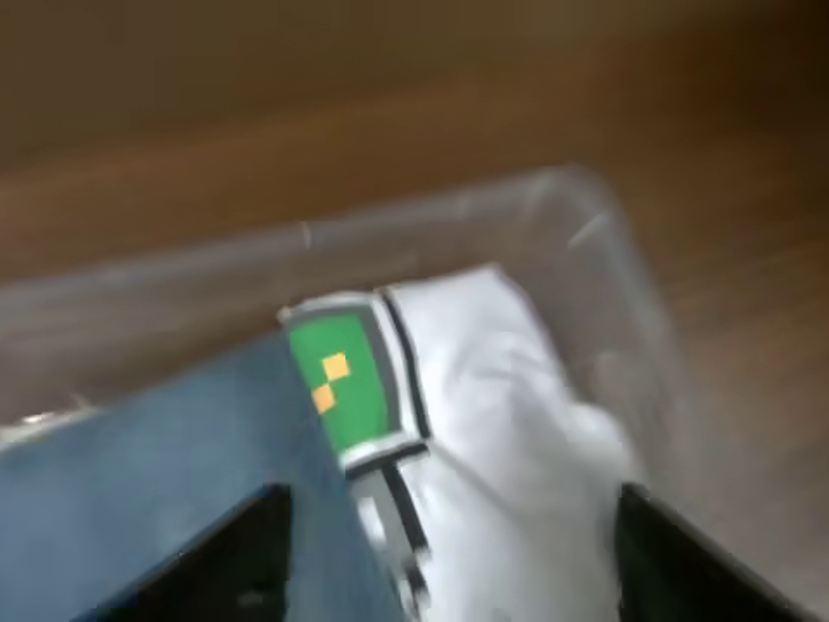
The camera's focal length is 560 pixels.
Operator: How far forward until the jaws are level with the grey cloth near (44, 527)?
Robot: ~0.084 meters.
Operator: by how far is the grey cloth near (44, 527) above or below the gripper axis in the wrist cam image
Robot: 0.097 meters down.
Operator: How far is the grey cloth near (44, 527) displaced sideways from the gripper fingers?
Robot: 0.159 meters to the left.
